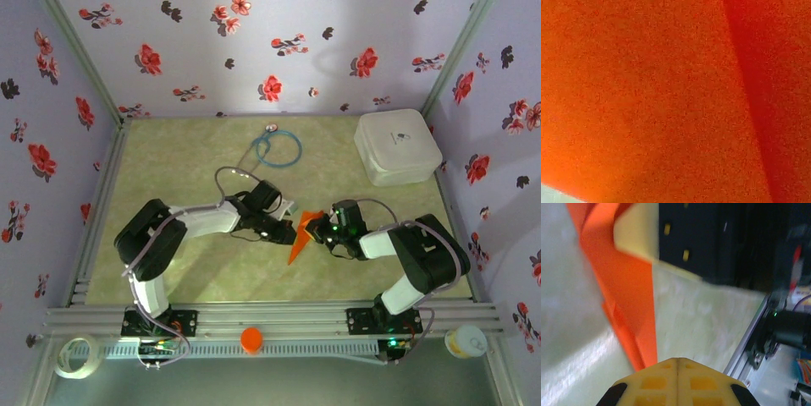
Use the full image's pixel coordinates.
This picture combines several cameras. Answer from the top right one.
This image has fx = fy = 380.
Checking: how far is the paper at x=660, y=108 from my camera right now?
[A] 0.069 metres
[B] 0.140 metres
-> A
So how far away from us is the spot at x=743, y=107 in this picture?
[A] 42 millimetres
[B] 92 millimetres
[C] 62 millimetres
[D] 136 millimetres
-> C
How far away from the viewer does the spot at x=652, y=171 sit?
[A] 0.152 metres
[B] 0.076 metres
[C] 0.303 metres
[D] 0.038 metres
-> B
